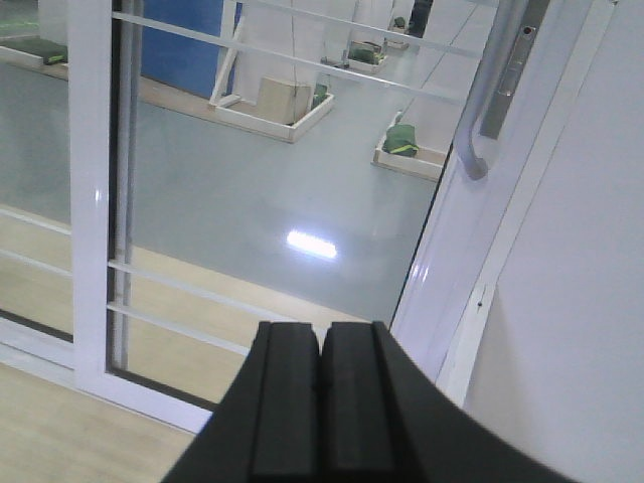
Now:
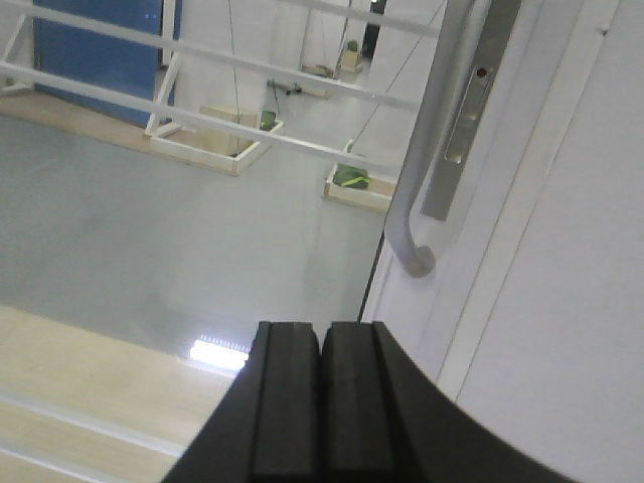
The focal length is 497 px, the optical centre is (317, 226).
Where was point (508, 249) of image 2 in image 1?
[542, 160]
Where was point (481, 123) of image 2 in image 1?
[525, 67]
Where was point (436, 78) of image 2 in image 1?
[495, 33]
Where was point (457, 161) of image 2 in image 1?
[507, 94]
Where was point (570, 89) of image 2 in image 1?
[590, 41]
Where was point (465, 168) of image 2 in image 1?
[512, 100]
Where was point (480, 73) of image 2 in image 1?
[526, 31]
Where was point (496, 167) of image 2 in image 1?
[536, 99]
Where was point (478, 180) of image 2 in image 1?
[522, 109]
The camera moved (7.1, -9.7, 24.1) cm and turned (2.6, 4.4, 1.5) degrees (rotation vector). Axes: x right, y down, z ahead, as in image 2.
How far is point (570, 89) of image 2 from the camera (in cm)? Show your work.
Match in image 1: (590, 41)
Lens distortion: small
Corrected for the turn = (590, 41) rotated by (-2.6, -4.4, -1.5) degrees = (534, 66)
Disparity in x = 534 - 570 = -36 px
Pixels from centre = 534 - 317 = 217 px
Depth = (focal length × move right - pixels from centre × move ahead) / disparity = (497 × 7.1 - 217 × 24.1) / (-36) = (3528.7 - 5229.7) / (-36) = -1701 / (-36) = 47.2 cm
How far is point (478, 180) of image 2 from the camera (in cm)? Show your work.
Match in image 1: (522, 109)
Lens distortion: small
Corrected for the turn = (522, 109) rotated by (-2.6, -4.4, -1.5) degrees = (474, 131)
Disparity in y = 131 - 180 = -49 px
Pixels from centre = 131 - 226 = -95 px
Depth = (focal length × move down - pixels from centre × move ahead) / disparity = (497 × (-9.7) - (-95) × 24.1) / (-49) = (-4820.9 - (-2289.5)) / (-49) = -2531.4 / (-49) = 51.7 cm
